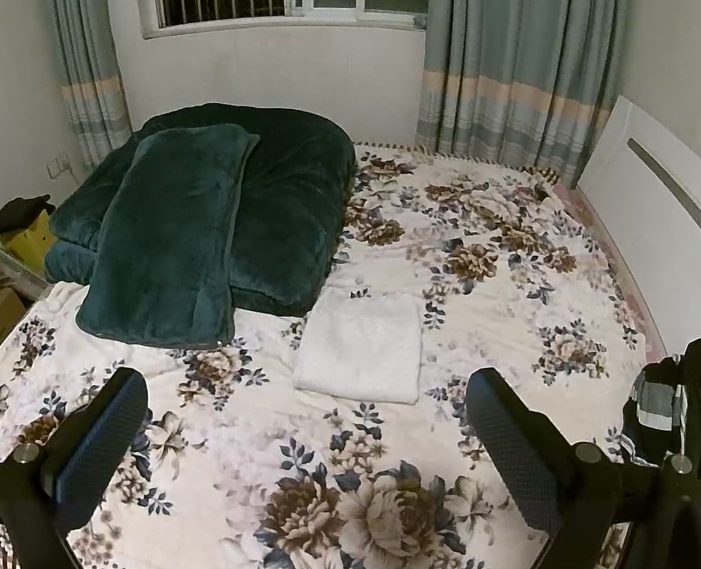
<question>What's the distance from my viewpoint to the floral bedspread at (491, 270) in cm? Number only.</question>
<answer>98.8</answer>
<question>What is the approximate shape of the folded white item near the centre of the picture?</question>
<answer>Roughly square</answer>
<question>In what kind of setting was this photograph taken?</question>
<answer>It was taken in a bedroom, looking across a bed.</answer>
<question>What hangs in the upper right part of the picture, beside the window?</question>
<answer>A striped curtain</answer>
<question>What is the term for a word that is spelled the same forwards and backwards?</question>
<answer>A palindrome</answer>
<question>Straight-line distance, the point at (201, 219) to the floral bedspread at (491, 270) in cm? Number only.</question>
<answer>74.2</answer>
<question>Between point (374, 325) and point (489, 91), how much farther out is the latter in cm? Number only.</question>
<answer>56.9</answer>
